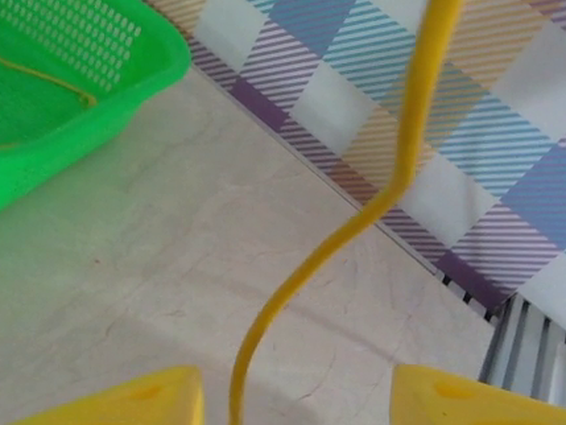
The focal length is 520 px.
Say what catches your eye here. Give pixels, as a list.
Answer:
- yellow cable [405, 143]

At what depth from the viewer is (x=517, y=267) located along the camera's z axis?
23.51 inches

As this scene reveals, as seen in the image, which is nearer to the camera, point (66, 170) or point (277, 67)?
point (66, 170)

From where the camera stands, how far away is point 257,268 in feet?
1.46

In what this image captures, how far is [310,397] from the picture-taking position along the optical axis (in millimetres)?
382

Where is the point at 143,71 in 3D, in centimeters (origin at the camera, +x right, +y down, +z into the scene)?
(-12.5, -12.5, 46.0)

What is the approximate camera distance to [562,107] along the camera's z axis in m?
0.51

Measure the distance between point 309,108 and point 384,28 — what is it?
13.8 centimetres

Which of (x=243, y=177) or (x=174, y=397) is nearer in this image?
(x=174, y=397)

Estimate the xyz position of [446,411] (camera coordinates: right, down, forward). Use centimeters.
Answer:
(2.3, 2.8, 7.3)

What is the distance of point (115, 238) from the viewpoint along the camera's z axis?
39.7 cm

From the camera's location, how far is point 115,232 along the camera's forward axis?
15.77 inches

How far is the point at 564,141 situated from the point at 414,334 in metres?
0.25

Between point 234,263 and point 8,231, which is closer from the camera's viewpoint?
point 8,231

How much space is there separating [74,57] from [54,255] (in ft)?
0.70

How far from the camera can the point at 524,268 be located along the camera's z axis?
594 millimetres

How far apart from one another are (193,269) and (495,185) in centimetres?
35.6

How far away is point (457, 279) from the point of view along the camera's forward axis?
64.1 cm
